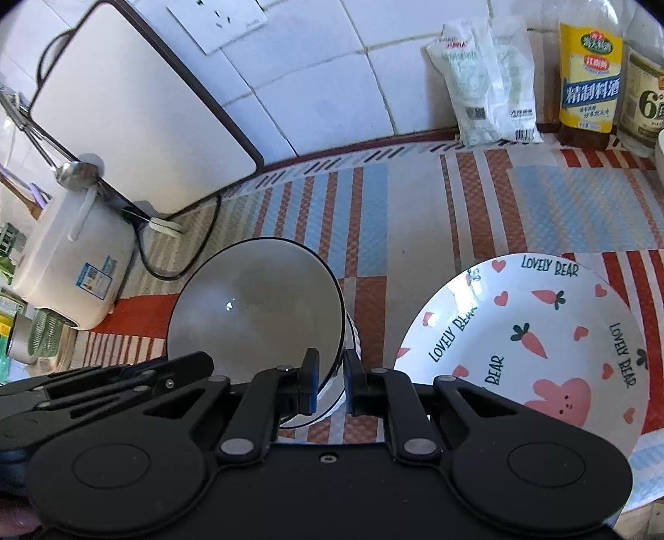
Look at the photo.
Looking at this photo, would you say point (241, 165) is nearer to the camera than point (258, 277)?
no
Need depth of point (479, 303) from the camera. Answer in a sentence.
The range from the camera to point (479, 303) is 8.4 inches.
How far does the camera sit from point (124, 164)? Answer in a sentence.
Along the camera's viewing axis, point (124, 164) is 15.6 inches out.
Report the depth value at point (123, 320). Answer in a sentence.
From the lens, point (123, 320) is about 18.2 inches away.
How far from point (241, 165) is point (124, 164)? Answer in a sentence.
Point (241, 165) lies at a distance from point (124, 164) of about 8.2 inches.
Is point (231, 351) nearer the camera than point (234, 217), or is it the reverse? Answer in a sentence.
Looking at point (231, 351) and point (234, 217), the camera sits closer to point (231, 351).
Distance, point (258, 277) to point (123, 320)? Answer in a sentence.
A straight line from point (258, 277) to point (123, 320) would be 16.9 inches long.
